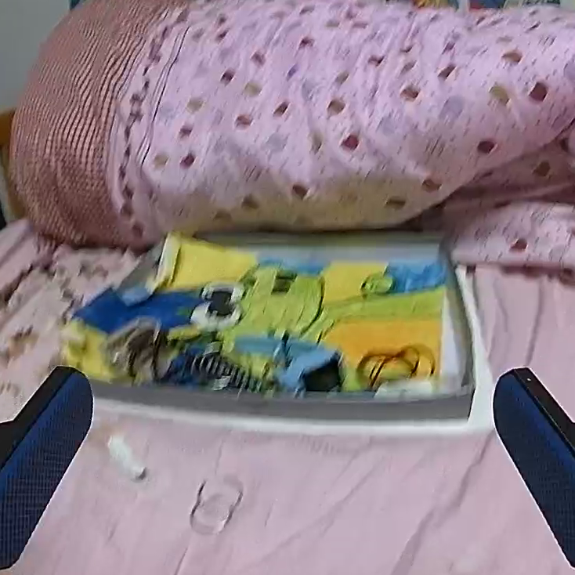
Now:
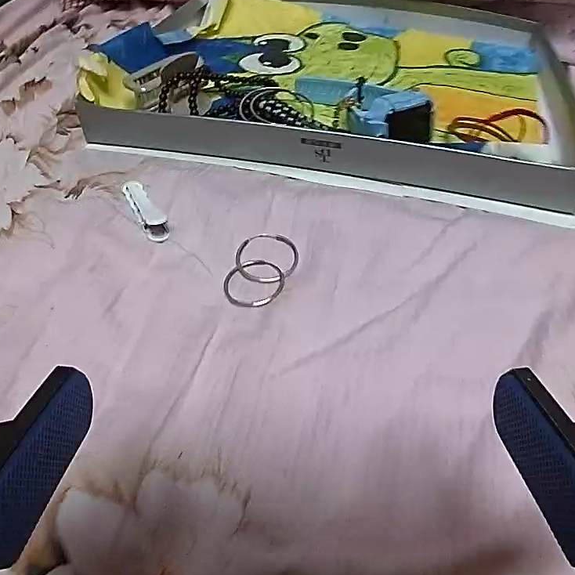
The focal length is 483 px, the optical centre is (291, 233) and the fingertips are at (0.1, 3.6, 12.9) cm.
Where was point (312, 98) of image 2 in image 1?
[249, 352]
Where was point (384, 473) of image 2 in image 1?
out of view
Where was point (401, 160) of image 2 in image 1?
[316, 409]
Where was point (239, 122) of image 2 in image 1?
[190, 388]
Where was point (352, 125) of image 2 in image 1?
[276, 386]
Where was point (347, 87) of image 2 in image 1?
[274, 344]
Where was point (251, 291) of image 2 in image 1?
[209, 520]
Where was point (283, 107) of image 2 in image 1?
[227, 363]
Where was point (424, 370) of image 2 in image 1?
[334, 567]
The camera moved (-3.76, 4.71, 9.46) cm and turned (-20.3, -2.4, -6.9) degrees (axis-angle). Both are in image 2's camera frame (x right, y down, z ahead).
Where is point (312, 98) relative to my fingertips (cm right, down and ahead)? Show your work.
Same point in image 1: (249, 352)
Lens distortion: too large to triangulate
Depth by eye ≈ 34.4 cm
Right of the camera ≈ 1.5 cm
Down from the camera ≈ -9.9 cm
Offset = (right, down, depth) − fingertips = (1.5, -9.9, 34.4) − (0.1, 3.6, 12.9) = (1.4, -13.5, 21.5) cm
Between the fingers? no
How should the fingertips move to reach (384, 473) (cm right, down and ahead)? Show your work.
Same point in image 1: out of view, so can't triangulate
Depth by eye ≈ 15.7 cm
Right of the camera ≈ 3.3 cm
Down from the camera ≈ 8.7 cm
Offset = (right, down, depth) − fingertips = (3.3, 8.7, 15.7) − (0.1, 3.6, 12.9) = (3.2, 5.1, 2.8) cm
Between the fingers? no
